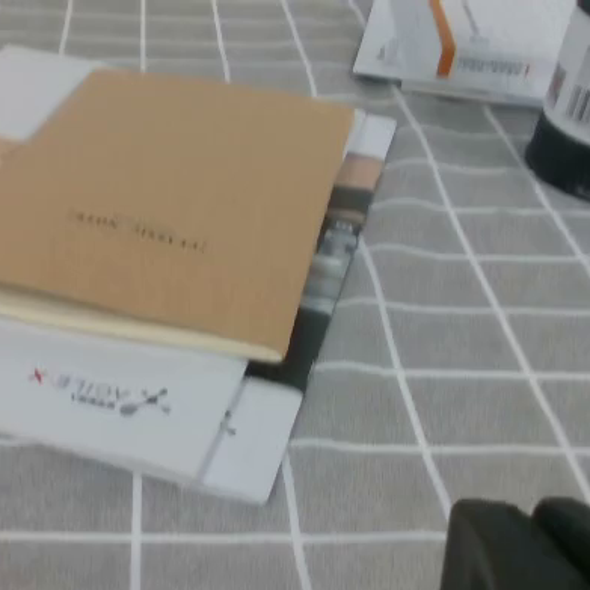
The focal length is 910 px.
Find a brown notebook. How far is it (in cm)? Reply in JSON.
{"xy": [165, 202], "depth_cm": 38.4}
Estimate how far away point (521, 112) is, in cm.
49.9
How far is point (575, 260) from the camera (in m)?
0.392
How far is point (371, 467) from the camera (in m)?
0.296
